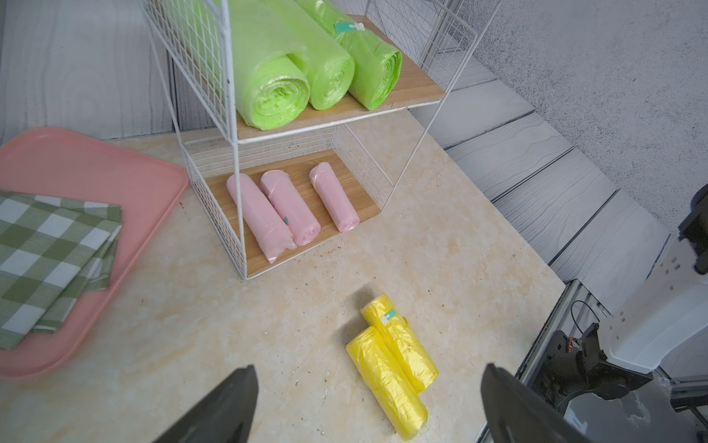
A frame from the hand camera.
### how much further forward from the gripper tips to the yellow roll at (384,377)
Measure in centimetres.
15.2cm

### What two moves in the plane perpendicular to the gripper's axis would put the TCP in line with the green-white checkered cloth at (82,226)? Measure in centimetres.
36.3cm to the left / 4.8cm down

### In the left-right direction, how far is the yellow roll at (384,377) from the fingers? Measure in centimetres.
2.9cm to the right

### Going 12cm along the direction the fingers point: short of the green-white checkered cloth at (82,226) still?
yes

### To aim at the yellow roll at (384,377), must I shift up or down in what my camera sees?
down

